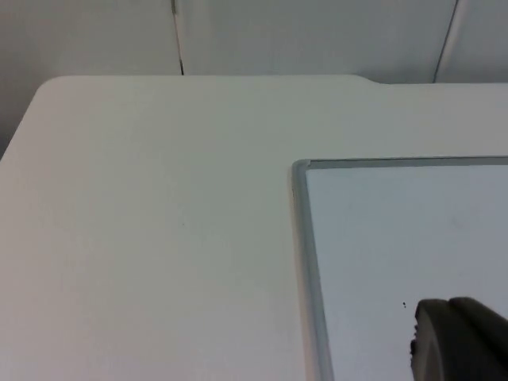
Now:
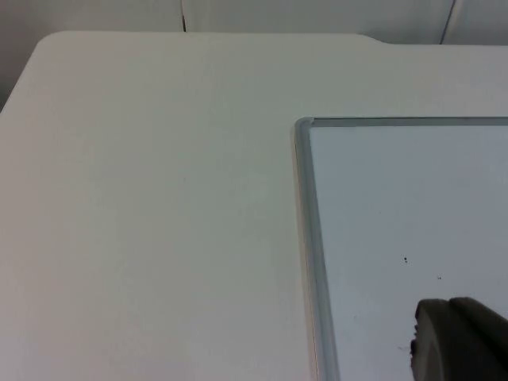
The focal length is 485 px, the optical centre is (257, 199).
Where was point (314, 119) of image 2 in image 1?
[311, 161]
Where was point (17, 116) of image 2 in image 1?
[16, 162]
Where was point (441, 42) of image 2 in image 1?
[435, 81]
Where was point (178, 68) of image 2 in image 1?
[176, 111]
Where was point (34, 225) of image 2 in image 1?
[32, 274]
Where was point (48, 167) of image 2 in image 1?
[46, 214]
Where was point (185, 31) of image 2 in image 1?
[183, 74]
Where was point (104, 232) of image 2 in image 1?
[101, 280]
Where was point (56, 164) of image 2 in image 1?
[55, 211]
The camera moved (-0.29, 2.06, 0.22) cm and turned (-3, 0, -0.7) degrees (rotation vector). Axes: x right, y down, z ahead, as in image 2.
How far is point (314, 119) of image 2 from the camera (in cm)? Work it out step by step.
Match in image 1: (311, 161)
Lens distortion: small
With the camera's turn undone = (311, 161) rotated by (3, 0, 0.7) degrees = (312, 136)
Parallax in y = 136 − 119 = 17 px
Pixels from centre = 136 − 199 = -63 px
Depth = (focal length × move down − pixels from centre × move ahead) / parallax = (485 × 2.06 − (-63) × 0.22) / 17 = (999.1 − (-13.86)) / 17 = 1012.96 / 17 = 59.6 cm
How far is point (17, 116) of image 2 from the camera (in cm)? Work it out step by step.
Match in image 1: (16, 162)
Lens distortion: small
With the camera's turn undone = (16, 162) rotated by (3, 0, 0.7) degrees = (15, 133)
Parallax in y = 133 − 116 = 17 px
Pixels from centre = 133 − 199 = -66 px
Depth = (focal length × move down − pixels from centre × move ahead) / parallax = (485 × 2.06 − (-66) × 0.22) / 17 = (999.1 − (-14.52)) / 17 = 1013.62 / 17 = 59.6 cm
